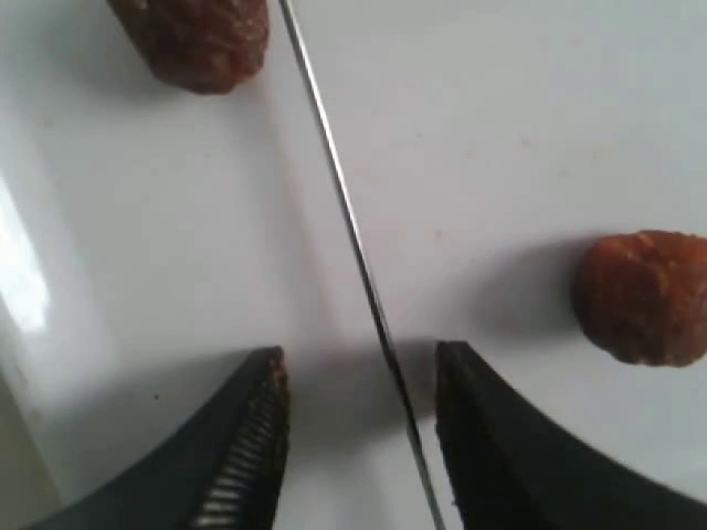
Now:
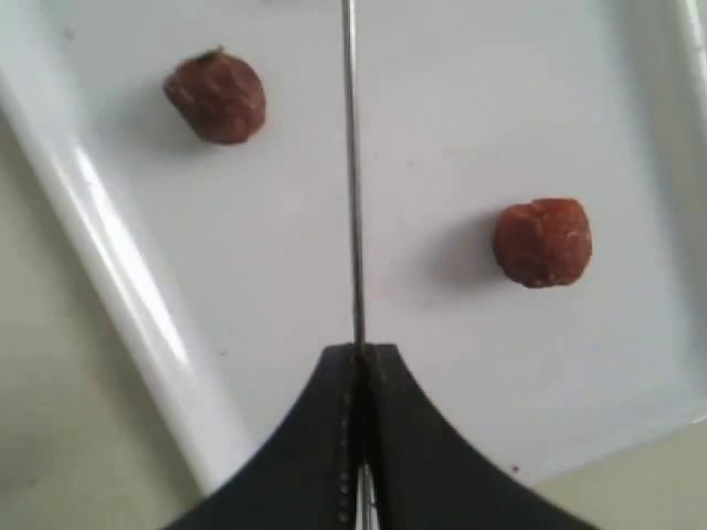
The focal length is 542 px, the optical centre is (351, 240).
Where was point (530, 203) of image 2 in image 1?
[636, 234]
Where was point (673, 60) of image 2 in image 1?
out of view
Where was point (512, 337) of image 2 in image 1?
[571, 414]
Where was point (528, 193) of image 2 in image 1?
[632, 221]
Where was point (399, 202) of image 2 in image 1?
[446, 211]
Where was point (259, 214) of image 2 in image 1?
[237, 204]
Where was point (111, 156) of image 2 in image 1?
[14, 86]
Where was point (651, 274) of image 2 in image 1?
out of view
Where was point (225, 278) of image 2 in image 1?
[178, 291]
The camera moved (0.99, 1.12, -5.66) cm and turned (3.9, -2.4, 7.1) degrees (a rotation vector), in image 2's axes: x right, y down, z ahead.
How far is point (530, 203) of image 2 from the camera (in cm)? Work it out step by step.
Match in image 1: (636, 234)
Lens distortion: small
Corrected for the turn = (636, 234) rotated by (-3.9, 2.4, -7.1) degrees = (665, 234)
Shift in x = 665 - 530 = 135 px
Pixels from centre = 665 - 351 = 314 px
Depth = (focal length * move right - pixels from centre * move ahead) / shift = (542 * 0.99 - 314 * (-5.66)) / 135 = (536.58 - (-1777.24)) / 135 = 2313.82 / 135 = 17.1 cm
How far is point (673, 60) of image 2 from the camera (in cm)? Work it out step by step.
Match in image 1: out of view, so can't triangulate
Depth: about 16.8 cm
